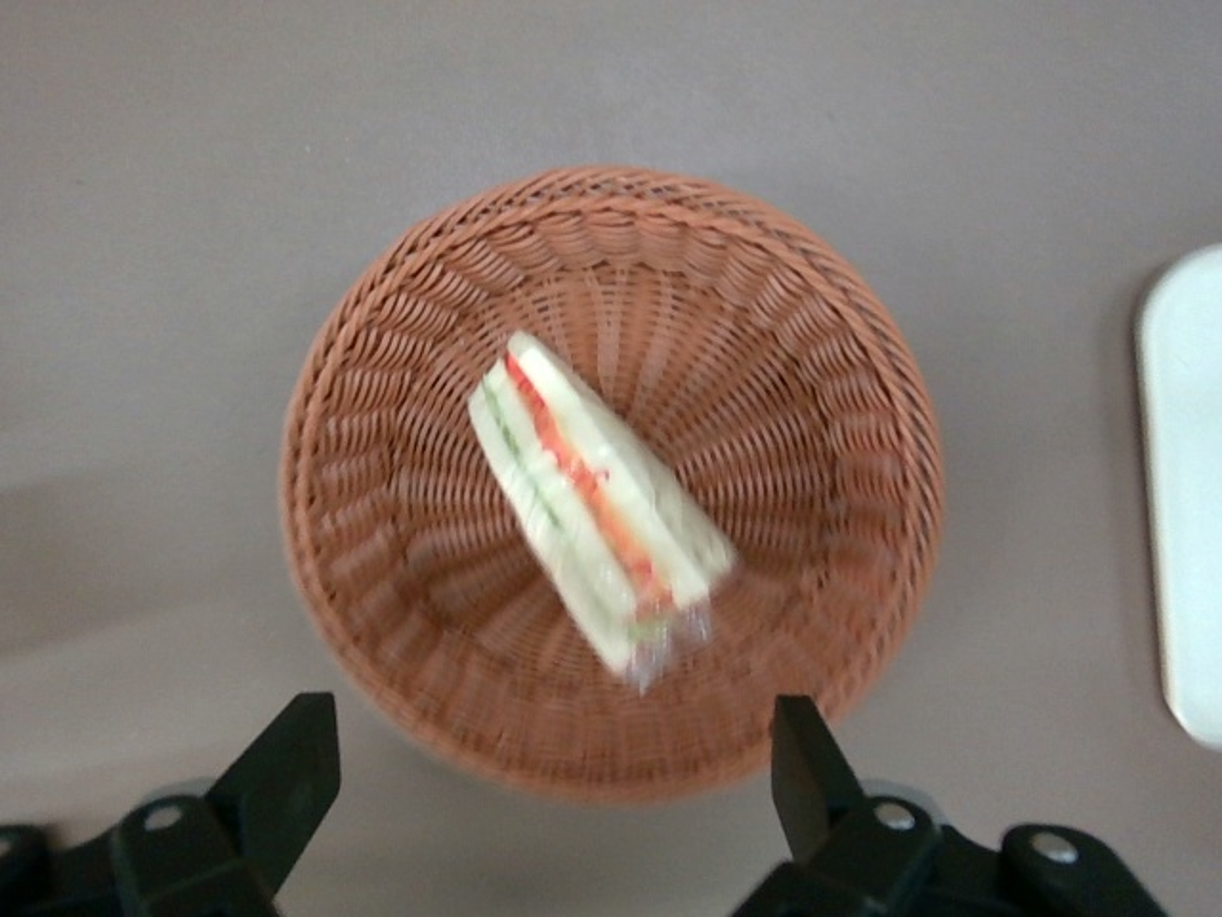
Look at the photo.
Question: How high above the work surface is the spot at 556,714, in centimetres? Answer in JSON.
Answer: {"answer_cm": 2.4}

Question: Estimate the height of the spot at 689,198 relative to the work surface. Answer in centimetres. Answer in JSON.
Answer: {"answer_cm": 5.8}

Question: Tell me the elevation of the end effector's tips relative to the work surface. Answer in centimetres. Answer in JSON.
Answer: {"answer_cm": 22.1}

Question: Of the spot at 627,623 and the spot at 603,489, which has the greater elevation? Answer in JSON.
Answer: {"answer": "spot at 627,623"}

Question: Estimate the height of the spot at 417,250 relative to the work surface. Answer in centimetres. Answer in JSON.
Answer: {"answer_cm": 5.7}

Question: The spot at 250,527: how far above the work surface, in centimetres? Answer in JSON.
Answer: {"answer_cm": 0.0}

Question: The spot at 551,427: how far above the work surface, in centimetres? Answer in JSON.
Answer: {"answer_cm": 7.0}

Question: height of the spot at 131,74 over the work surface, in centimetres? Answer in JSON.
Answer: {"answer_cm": 0.0}

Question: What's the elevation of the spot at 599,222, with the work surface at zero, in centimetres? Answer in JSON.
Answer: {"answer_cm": 4.6}

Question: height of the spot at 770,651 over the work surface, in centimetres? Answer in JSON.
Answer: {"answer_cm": 2.1}

